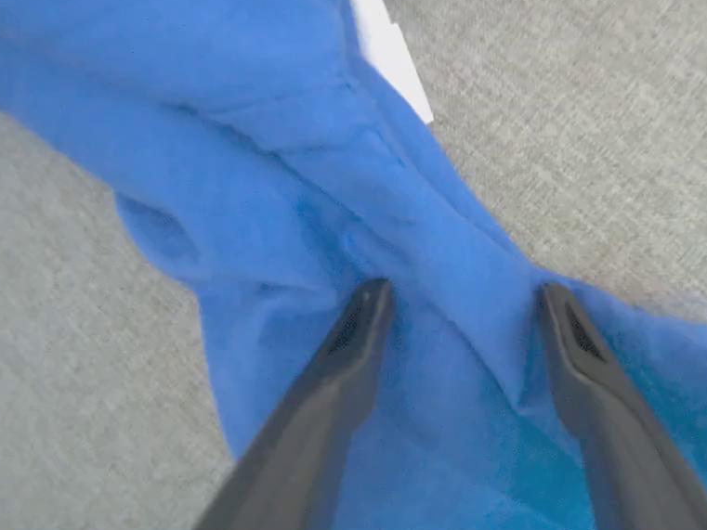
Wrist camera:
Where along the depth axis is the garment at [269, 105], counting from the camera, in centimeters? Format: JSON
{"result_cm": 9.3}

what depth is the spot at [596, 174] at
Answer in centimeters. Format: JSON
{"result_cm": 9.4}

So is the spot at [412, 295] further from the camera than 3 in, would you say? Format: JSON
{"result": true}

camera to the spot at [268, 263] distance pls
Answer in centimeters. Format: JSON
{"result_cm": 10.4}

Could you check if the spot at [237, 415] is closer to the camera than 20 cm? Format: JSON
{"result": true}

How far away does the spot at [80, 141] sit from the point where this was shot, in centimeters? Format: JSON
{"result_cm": 11.2}

